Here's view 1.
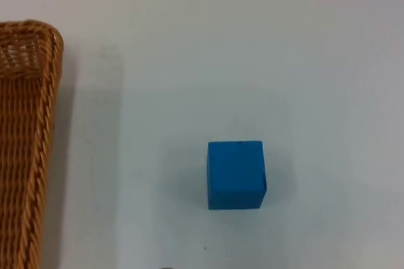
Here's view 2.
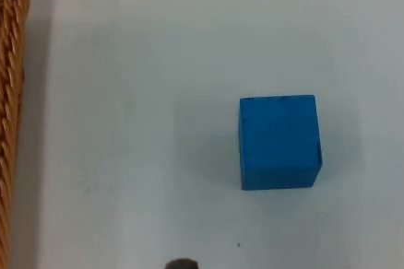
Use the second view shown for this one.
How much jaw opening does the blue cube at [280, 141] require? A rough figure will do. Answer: Approx. 5 cm.
